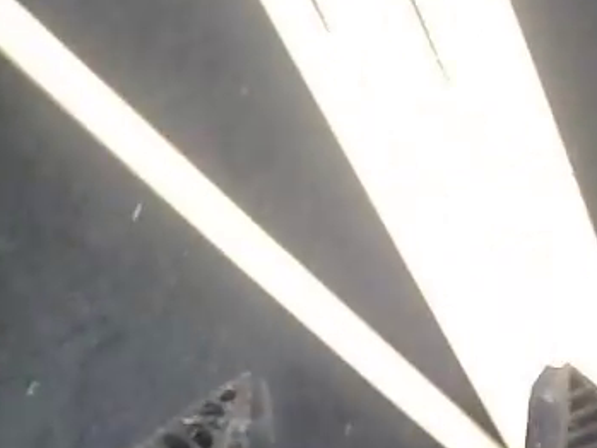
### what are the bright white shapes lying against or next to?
they're against a dull grey, speckled surface.

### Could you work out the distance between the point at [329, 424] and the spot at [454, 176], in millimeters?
Close to 50 mm.

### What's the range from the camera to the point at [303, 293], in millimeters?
Estimated at 133 mm.

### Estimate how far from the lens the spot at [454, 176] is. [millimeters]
The spot at [454, 176] sits about 129 mm away.

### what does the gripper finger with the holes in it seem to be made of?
some kind of plastic, by the look of it

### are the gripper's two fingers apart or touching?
apart

